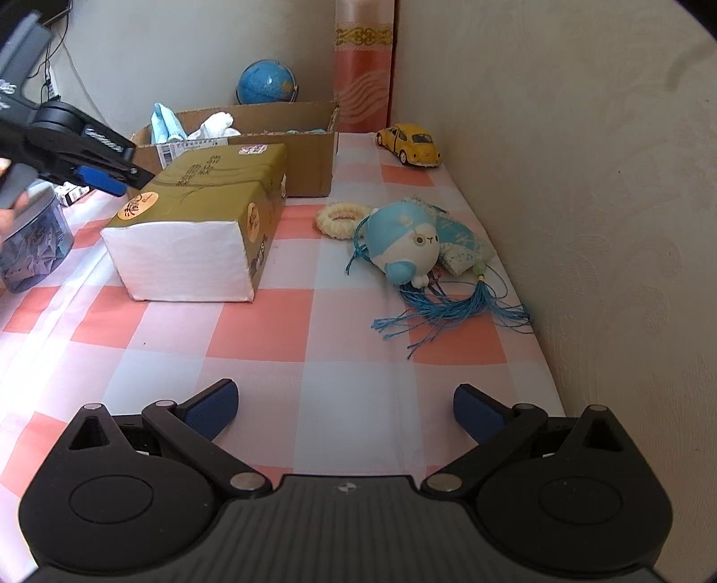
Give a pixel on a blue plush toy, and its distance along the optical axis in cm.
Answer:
(400, 242), 18.9 cm

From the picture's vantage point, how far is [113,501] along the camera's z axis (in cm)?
4.1

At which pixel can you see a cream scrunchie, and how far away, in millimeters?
[340, 220], 265 millimeters

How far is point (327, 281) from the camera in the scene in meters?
0.21

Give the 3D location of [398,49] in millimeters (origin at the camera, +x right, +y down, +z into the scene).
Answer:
(123, -640, 637)

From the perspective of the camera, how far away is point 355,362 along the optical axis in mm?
170

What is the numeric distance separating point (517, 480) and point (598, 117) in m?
0.18

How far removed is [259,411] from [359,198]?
0.726 feet

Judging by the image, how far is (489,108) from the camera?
0.820ft

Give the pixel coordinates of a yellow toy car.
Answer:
(410, 143)

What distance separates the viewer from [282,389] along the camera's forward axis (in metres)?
0.16

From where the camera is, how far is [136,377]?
155 millimetres

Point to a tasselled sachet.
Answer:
[461,247]

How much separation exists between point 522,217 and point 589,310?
9.9 cm

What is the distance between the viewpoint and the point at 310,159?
27.0 cm

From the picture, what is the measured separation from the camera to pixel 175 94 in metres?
1.01

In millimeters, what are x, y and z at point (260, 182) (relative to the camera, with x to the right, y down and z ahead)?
(-56, -79, 194)

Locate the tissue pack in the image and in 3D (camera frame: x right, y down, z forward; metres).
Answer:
(196, 224), at (-0.080, -0.044, 0.160)

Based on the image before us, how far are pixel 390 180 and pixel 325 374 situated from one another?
251mm

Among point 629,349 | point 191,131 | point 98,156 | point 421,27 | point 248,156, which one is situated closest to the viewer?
point 629,349

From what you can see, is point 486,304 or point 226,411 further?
point 486,304

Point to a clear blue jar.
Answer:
[32,242]

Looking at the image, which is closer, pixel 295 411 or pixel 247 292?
pixel 295 411
